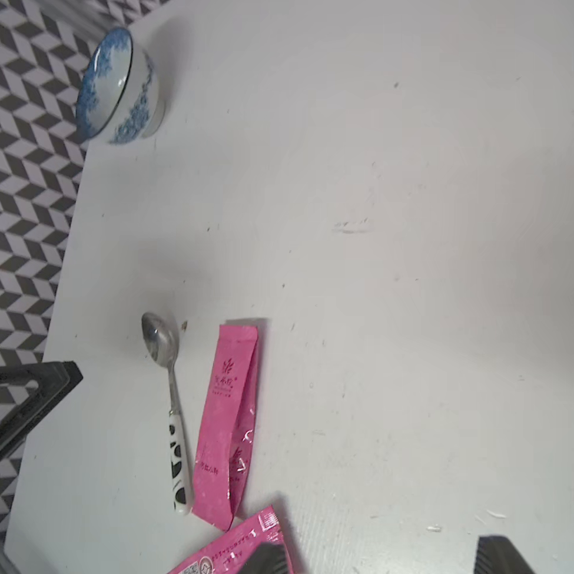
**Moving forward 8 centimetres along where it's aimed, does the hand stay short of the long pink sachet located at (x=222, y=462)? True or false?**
true

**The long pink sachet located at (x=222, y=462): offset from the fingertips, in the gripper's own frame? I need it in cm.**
left: 9.2 centimetres, down: 13.2 centimetres, forward: 15.6 centimetres

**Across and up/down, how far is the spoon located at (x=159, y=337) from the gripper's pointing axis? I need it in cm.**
left: 17.5 centimetres, down: 9.1 centimetres

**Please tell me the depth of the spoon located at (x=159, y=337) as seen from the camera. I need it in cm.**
37.0 centimetres

